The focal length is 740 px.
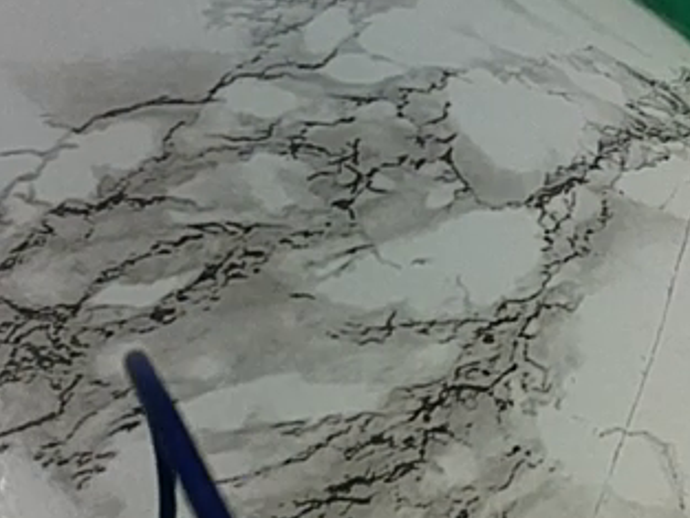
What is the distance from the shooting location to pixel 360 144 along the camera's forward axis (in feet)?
0.610

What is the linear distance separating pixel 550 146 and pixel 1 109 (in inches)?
6.27

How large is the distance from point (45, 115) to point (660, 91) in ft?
0.815

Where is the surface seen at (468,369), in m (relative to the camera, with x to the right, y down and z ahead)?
(0.026, 0.024, 0.158)

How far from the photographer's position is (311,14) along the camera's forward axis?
0.212 meters

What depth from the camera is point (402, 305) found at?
161 mm

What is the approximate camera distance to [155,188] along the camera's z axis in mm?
151

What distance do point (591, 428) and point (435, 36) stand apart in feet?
0.449

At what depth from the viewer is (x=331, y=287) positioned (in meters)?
0.156

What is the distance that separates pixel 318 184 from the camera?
6.77 inches

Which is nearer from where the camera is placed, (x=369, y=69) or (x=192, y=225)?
(x=192, y=225)

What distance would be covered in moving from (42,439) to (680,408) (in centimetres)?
15.1

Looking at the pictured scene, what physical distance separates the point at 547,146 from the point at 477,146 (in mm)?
31

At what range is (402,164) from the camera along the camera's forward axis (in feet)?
0.620

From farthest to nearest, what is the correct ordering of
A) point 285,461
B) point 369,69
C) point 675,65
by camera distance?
point 675,65 → point 369,69 → point 285,461

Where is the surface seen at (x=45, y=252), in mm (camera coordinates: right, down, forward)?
(-56, -1, 131)

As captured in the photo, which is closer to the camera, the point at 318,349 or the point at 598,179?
the point at 318,349

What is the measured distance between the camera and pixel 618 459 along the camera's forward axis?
15.9cm

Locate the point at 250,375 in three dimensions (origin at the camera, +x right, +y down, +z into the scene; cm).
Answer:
(-1.8, 2.1, 13.5)

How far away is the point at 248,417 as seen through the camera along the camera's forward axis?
5.11 inches

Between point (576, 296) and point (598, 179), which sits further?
point (598, 179)

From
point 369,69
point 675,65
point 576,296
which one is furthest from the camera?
point 675,65

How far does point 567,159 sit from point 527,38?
0.217ft
